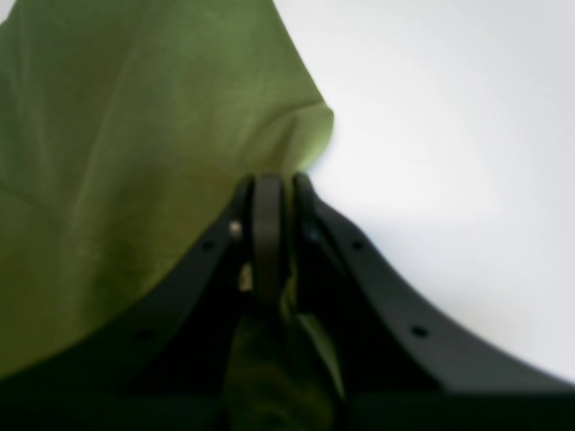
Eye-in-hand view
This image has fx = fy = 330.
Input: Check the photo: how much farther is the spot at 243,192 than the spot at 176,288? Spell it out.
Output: Three centimetres
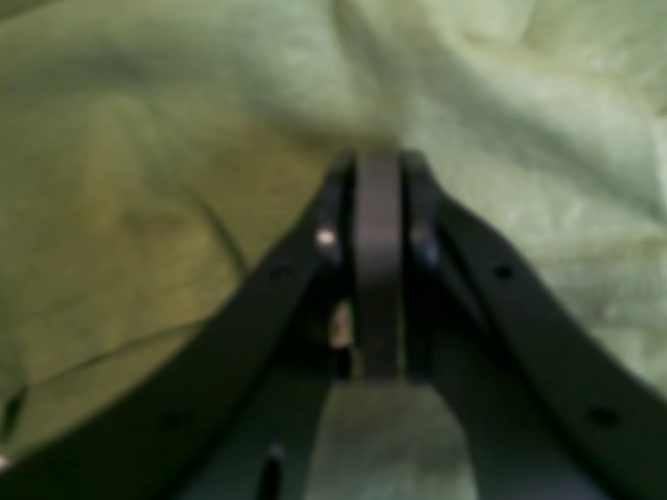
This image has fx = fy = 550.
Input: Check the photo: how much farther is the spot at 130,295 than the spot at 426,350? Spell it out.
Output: Four centimetres
